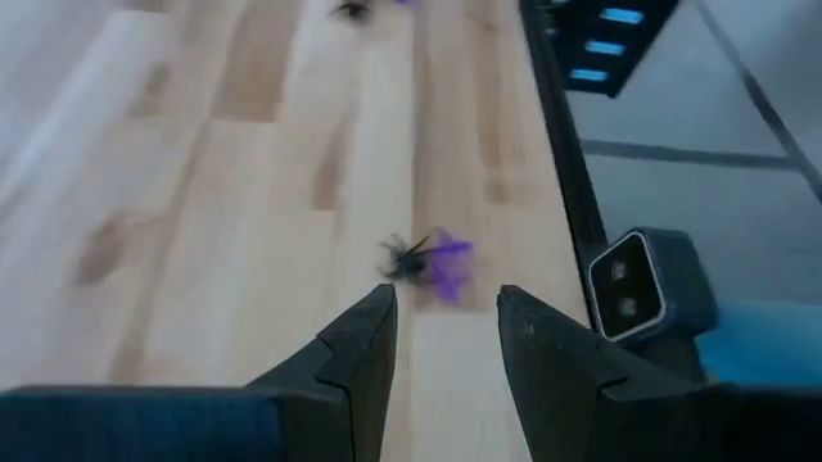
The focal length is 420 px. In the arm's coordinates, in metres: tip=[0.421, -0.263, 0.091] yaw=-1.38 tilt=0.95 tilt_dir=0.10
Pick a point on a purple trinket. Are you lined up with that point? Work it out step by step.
Purple trinket: at (447, 262)
Going straight down, the gripper lands at: (408, 396)
Error right in the picture: about 0.020 m
Error up in the picture: about 0.071 m
Picture right, in the arm's axes = (cos(yaw), sin(yaw)) = (cos(-1.38), sin(-1.38)) = (0.190, -0.982)
Picture up, in the arm's axes = (-sin(yaw), cos(yaw)) = (0.982, 0.190)
Move = error right * picture right + error up * picture up = 0.020 * (0.190, -0.982) + 0.071 * (0.982, 0.190) = (0.074, -0.006) m
Goal = tip + move = (0.421, -0.263) + (0.074, -0.006) = (0.495, -0.269) m
Length of the move = sqrt(0.074^2 + (-0.006)^2) = 0.074 m
Lined up (within 0.02 m)? 0.074 >= 0.02, so no
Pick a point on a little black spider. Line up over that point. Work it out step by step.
Little black spider: at (405, 254)
Going straight down, the gripper lands at: (408, 396)
Error right in the picture: about -0.003 m
Error up in the picture: about 0.073 m
Picture right, in the arm's axes = (cos(yaw), sin(yaw)) = (cos(-1.38), sin(-1.38)) = (0.190, -0.982)
Picture up, in the arm's axes = (-sin(yaw), cos(yaw)) = (0.982, 0.190)
Move = error right * picture right + error up * picture up = -0.003 * (0.190, -0.982) + 0.073 * (0.982, 0.190) = (0.071, 0.017) m
Goal = tip + move = (0.421, -0.263) + (0.071, 0.017) = (0.492, -0.246) m
Length of the move = sqrt(0.071^2 + 0.017^2) = 0.073 m
Lined up before the move (within 0.02 m)? 0.073 >= 0.02, so no
